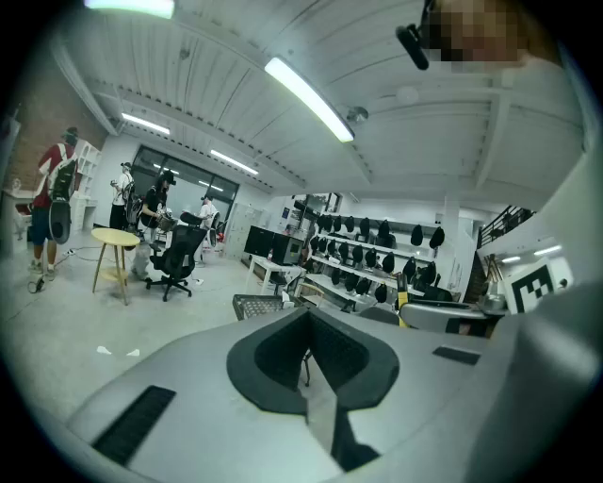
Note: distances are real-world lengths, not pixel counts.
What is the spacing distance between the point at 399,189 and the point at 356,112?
1798 millimetres

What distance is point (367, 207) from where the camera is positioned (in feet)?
25.736

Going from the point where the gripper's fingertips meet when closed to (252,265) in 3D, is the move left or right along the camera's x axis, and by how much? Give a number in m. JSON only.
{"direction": "left", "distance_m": 0.894}

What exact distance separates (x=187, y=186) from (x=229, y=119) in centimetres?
280.3

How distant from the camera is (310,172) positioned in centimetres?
322.3

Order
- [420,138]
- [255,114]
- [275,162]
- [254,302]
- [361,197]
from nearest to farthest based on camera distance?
[254,302] → [420,138] → [255,114] → [275,162] → [361,197]

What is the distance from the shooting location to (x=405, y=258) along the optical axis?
5.791ft

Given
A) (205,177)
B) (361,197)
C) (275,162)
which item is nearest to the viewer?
(275,162)

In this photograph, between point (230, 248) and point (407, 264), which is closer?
point (407, 264)

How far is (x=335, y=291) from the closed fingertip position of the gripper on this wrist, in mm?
2160

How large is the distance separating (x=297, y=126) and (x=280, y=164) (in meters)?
1.448

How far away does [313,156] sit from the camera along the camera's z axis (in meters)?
2.533

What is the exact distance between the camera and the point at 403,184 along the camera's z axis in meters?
2.180

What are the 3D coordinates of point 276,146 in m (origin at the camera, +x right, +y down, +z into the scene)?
(-0.557, -1.840, 2.484)

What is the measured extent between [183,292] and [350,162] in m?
3.514

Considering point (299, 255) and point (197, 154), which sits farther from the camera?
point (197, 154)

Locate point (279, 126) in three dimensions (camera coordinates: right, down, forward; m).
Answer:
(-0.408, -1.817, 1.914)

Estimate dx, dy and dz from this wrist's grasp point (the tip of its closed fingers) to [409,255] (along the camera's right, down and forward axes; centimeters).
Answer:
(128.2, 13.5, 141.3)

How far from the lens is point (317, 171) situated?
307.6 centimetres

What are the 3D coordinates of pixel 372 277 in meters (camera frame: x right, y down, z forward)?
(0.904, 0.505, 1.759)

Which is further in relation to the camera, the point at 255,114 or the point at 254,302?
the point at 255,114

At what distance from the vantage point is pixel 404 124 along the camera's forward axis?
120.5 cm

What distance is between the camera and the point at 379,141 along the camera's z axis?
1640 millimetres

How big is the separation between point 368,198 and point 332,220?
660.5 centimetres

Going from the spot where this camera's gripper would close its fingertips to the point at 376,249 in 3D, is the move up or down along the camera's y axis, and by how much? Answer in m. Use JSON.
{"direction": "down", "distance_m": 0.076}

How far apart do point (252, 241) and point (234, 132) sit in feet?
7.144

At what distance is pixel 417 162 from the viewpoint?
169.7cm
